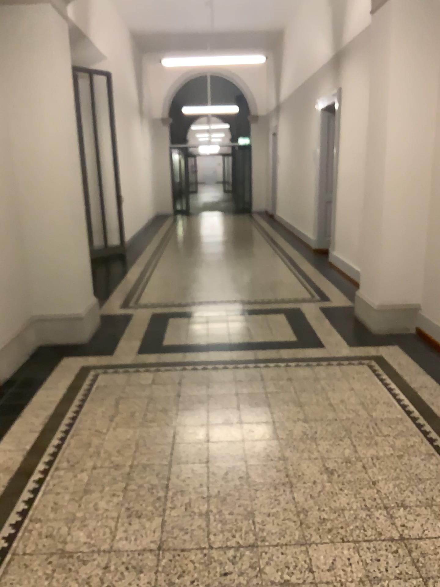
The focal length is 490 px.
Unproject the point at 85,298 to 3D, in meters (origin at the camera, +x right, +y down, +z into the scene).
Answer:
(-1.26, 0.10, 4.66)

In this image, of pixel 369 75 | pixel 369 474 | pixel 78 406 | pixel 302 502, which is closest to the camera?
pixel 302 502

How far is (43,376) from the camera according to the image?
12.3 ft

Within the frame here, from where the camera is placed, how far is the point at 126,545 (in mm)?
2049

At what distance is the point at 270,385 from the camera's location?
353cm

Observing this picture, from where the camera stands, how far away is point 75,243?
4.48 metres

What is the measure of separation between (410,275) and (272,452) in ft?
7.88

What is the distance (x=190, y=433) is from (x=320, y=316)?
7.97ft

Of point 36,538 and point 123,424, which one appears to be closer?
point 36,538

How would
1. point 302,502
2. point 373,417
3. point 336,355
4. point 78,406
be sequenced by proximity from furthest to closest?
point 336,355
point 78,406
point 373,417
point 302,502

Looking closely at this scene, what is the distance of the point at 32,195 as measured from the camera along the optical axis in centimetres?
409

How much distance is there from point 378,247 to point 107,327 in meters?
2.67

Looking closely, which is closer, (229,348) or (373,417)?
(373,417)

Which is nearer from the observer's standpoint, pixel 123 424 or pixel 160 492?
pixel 160 492

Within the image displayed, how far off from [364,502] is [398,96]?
10.7 ft

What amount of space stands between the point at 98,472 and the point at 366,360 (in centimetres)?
228

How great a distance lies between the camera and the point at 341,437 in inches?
111

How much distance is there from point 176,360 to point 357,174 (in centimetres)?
258

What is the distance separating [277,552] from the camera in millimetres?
2000

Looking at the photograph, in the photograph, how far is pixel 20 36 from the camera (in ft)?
12.6

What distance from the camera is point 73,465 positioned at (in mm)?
2607

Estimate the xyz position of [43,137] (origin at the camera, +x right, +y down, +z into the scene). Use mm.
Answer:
(-1440, -1226, 4062)

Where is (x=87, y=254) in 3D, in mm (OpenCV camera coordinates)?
(-1245, -307, 4668)
